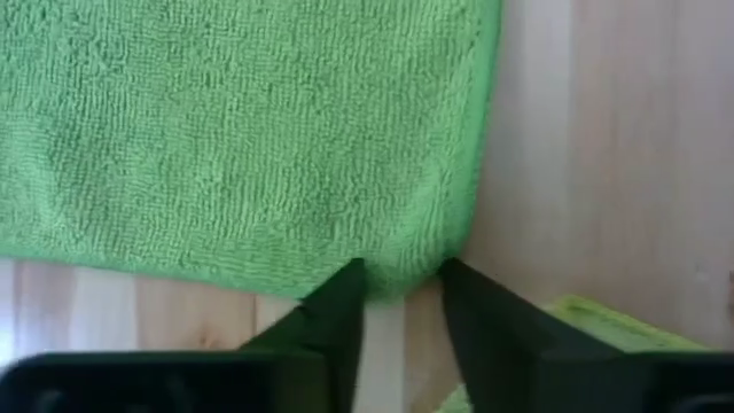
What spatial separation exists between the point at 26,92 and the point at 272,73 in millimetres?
70

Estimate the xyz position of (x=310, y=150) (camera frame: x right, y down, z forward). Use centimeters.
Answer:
(-1.5, -1.5, 9.2)

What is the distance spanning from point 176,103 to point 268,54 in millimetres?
28

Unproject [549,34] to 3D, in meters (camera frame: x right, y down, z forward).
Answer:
(0.035, -0.034, 0.072)

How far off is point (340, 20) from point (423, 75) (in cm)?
2.4

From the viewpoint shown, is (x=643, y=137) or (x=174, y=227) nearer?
(x=643, y=137)

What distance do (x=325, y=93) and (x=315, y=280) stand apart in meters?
0.046

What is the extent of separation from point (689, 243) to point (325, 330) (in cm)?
7.3

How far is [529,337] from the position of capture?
0.203ft

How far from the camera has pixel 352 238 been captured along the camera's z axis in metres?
0.092

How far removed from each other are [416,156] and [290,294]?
4.6cm

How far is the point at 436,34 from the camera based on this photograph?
8.5 cm

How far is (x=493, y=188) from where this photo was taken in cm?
7.8

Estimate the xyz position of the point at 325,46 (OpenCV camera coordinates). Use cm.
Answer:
(-1.1, -4.0, 9.0)

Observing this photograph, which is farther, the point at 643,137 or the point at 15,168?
the point at 15,168

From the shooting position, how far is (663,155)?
2.81 inches

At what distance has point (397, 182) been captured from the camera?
0.294 feet

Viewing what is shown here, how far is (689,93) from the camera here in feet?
0.227

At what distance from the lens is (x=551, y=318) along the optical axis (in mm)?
70

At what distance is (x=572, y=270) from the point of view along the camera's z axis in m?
0.077

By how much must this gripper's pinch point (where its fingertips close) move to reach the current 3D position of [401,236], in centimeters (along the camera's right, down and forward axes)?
(-0.3, -1.3, -2.1)

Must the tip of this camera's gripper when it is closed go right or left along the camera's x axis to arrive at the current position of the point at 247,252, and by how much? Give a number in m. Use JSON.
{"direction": "left", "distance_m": 0.041}

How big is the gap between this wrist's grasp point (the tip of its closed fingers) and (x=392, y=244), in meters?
0.024

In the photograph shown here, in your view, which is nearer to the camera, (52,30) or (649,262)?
(649,262)

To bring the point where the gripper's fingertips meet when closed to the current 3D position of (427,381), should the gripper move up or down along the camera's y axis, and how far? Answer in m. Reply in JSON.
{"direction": "down", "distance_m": 0.021}
